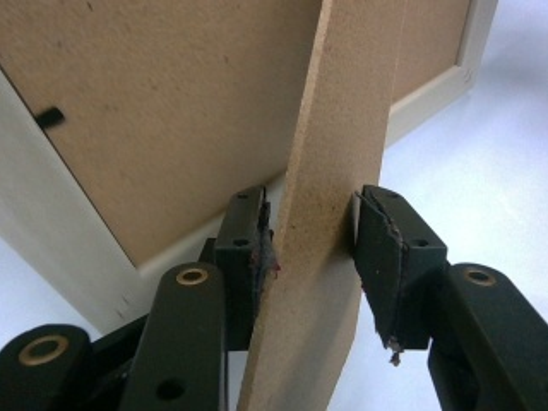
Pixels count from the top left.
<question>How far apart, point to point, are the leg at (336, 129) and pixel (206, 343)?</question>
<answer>2.2 inches</answer>
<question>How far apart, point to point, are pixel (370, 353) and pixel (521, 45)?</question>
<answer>10.3 inches</answer>
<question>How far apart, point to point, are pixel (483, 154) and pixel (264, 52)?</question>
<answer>6.4 inches</answer>
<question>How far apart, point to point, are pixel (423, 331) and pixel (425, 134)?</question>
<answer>6.7 inches</answer>
